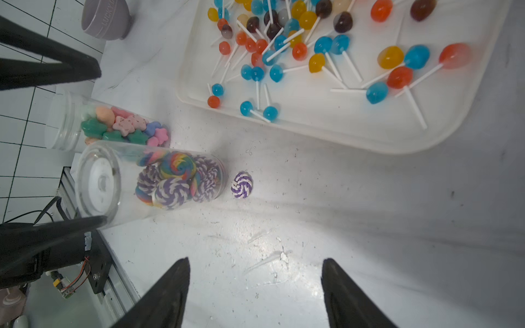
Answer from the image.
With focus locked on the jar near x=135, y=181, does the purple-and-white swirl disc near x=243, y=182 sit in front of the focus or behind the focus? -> behind the focus
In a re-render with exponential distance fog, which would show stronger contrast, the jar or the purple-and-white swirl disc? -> the jar
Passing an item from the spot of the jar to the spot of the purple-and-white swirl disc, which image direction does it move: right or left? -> right
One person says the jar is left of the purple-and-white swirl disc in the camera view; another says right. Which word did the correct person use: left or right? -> left
